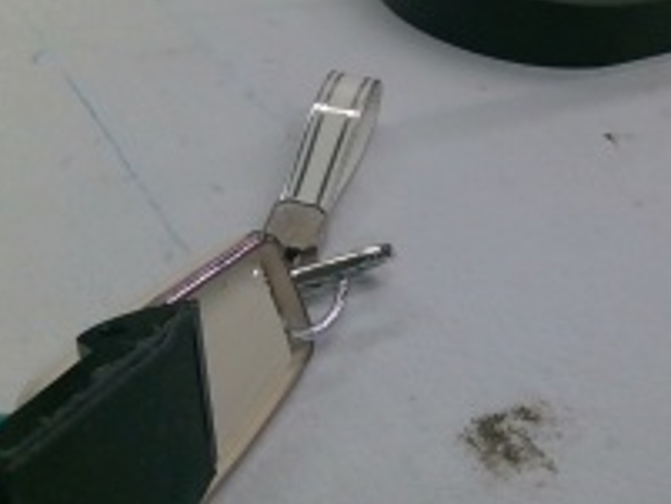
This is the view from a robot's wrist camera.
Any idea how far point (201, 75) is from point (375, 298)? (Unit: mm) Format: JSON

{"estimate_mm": 135}

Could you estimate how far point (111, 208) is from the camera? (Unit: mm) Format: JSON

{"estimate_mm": 234}

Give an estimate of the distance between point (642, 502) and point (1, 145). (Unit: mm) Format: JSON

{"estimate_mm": 222}

